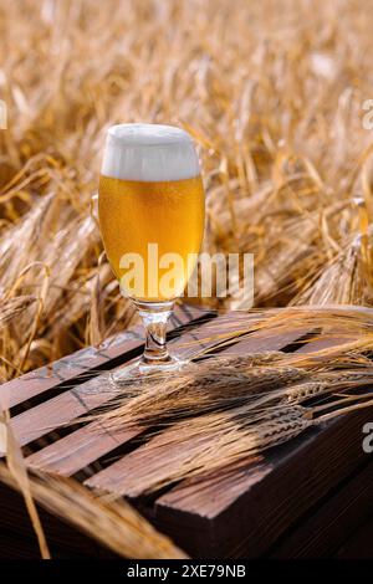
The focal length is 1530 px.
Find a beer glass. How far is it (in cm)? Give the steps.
Pixel: (151, 226)
Opposite edges: (148, 124), (153, 370)
Span in pixels = √((153 - 148)² + (370 - 124)²) = 246 px
True span ≈ 17.4 cm
Depth = focal length · true span / span in pixels = 1530 · 17.4 / 246 = 108.2 cm
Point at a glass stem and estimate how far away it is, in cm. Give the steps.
Pixel: (156, 331)
Opposite edges: (154, 302), (156, 364)
Span in pixels = √((156 - 154)² + (364 - 302)²) = 62 px
True span ≈ 4.6 cm
Depth = focal length · true span / span in pixels = 1530 · 4.6 / 62 = 113.5 cm
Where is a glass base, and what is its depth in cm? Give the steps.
Pixel: (144, 370)
Opposite edges: (110, 379), (189, 362)
Span in pixels = √((189 - 110)² + (379 - 362)²) = 81 px
True span ≈ 5.9 cm
Depth = focal length · true span / span in pixels = 1530 · 5.9 / 81 = 111.4 cm
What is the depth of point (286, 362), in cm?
110.6
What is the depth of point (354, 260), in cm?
132.3
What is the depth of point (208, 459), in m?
0.988
